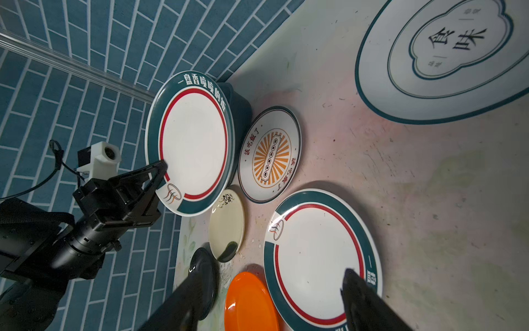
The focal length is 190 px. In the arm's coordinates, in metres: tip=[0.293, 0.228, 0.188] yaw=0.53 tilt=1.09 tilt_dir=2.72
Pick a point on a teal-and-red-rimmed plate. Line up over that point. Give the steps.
Teal-and-red-rimmed plate: pixel (318, 240)
Where the gripper would land: (380, 260)
Offset right in the image ~ -0.084 m
Offset up in the image ~ 0.020 m
Image right, in the arm's axes = (cos(yaw), sin(yaw)) = (cos(0.53), sin(0.53)) = (0.863, 0.506)
Image up, in the arm's axes = (-sin(yaw), cos(yaw)) = (-0.506, 0.863)
Move = offset right * image right + offset up * image up = -0.084 * (0.863, 0.506) + 0.020 * (-0.506, 0.863) = (-0.083, -0.025) m
New position = tip + move = (0.293, 0.228) + (-0.083, -0.025) = (0.210, 0.203) m
Length of the move = sqrt((-0.083)**2 + (-0.025)**2) = 0.087 m
Lined up before moving (within 0.02 m)? 0.087 >= 0.02, so no
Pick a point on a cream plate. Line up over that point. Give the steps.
Cream plate: pixel (270, 151)
Where the gripper would land: (380, 260)
Offset right in the image ~ -0.169 m
Offset up in the image ~ 0.181 m
Image right, in the arm's axes = (cos(yaw), sin(yaw)) = (cos(0.53), sin(0.53)) = (0.863, 0.506)
Image up, in the arm's axes = (-sin(yaw), cos(yaw)) = (-0.506, 0.863)
Move = offset right * image right + offset up * image up = -0.169 * (0.863, 0.506) + 0.181 * (-0.506, 0.863) = (-0.237, 0.071) m
New position = tip + move = (0.293, 0.228) + (-0.237, 0.071) = (0.056, 0.299) m
Length of the move = sqrt((-0.237)**2 + 0.071**2) = 0.247 m
Lined up before moving (within 0.02 m)? 0.247 >= 0.02, so no
